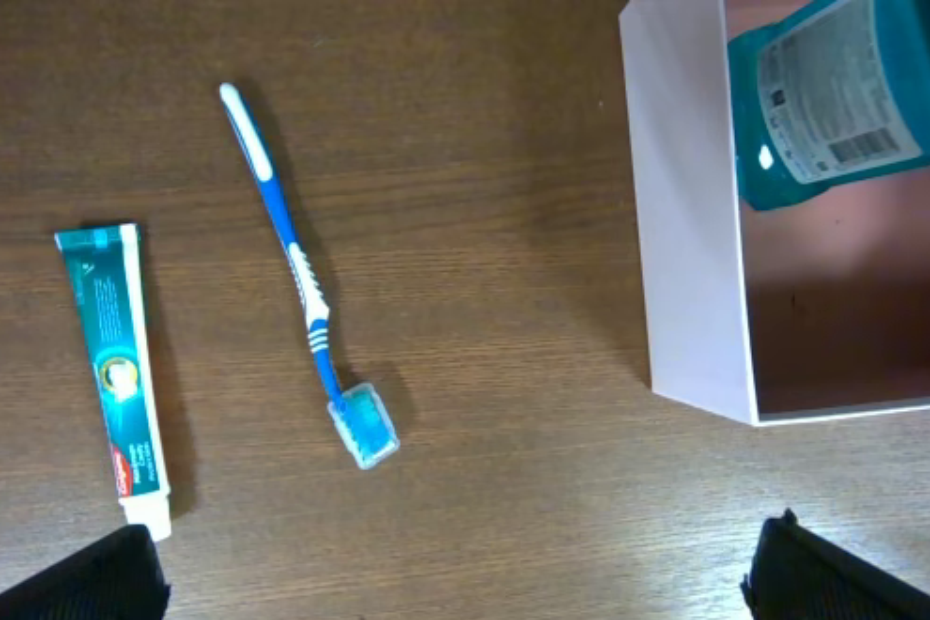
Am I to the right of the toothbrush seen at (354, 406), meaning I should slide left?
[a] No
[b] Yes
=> [b]
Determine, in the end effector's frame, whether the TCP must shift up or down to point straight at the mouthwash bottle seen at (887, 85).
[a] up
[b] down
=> [a]
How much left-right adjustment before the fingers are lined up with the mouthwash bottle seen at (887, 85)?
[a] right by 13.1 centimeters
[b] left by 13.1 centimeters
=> [a]
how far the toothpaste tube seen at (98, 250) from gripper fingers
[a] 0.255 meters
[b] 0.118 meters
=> [a]
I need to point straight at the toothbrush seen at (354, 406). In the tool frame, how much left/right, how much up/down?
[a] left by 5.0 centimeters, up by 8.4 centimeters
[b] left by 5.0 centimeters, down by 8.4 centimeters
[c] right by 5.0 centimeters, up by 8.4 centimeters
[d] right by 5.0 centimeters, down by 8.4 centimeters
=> [b]
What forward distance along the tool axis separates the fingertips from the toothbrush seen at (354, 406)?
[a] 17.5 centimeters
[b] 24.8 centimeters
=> [a]
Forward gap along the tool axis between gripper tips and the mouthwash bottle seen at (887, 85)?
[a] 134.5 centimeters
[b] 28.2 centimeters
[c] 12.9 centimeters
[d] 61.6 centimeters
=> [c]
